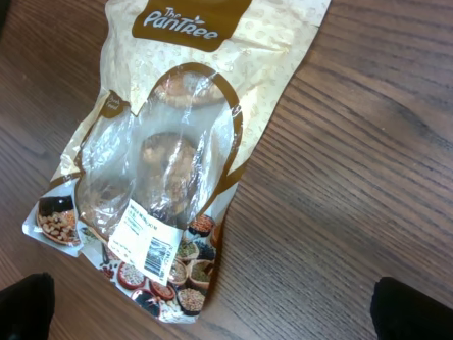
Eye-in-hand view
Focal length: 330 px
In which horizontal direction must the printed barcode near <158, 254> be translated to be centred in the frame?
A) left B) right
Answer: B
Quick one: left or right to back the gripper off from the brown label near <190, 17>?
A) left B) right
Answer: B
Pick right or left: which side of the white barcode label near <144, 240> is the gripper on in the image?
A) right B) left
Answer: A
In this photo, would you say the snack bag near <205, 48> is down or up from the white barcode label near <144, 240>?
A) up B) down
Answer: A
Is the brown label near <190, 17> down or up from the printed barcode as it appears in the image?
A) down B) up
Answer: B
